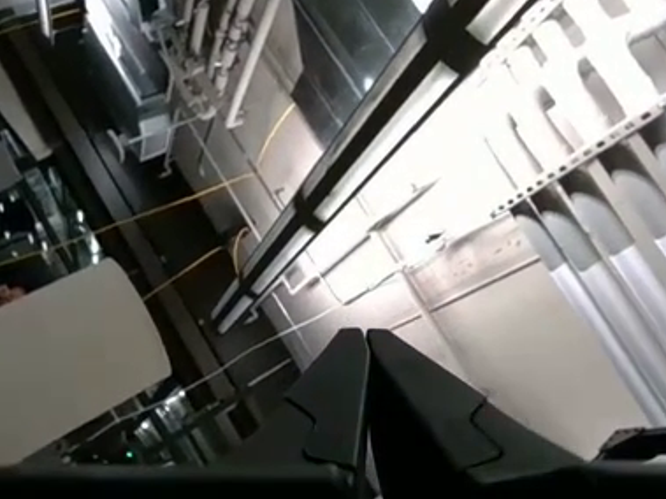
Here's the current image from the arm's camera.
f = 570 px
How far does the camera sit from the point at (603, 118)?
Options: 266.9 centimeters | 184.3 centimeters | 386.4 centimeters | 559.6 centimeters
184.3 centimeters
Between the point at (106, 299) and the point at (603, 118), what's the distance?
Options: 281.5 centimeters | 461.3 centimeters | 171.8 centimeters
171.8 centimeters
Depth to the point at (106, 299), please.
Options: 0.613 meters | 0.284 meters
0.613 meters
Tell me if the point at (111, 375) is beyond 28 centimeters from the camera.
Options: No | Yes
Yes
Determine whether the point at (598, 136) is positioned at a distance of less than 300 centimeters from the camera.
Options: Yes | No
Yes
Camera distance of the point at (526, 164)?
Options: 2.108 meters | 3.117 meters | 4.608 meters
2.108 meters
